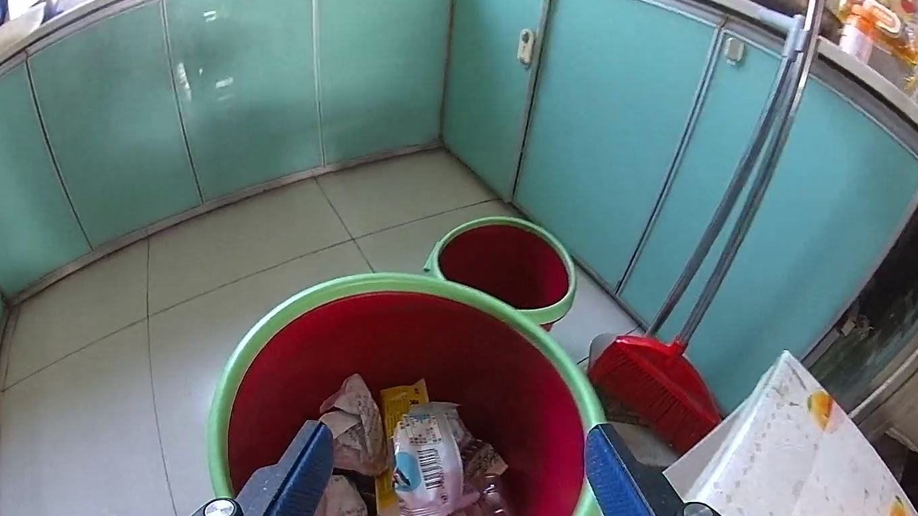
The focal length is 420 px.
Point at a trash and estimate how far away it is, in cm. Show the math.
Pixel: (350, 411)
Endpoints: (340, 387), (367, 475)
Span in pixels = √((367 - 340)² + (475 - 387)²) = 92 px
Physical span ≈ 7.8 cm
Depth = focal length · physical span / span in pixels = 420 · 7.8 / 92 = 35.6 cm
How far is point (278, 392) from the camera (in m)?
0.288
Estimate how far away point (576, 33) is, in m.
0.726
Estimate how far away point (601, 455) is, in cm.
9.9
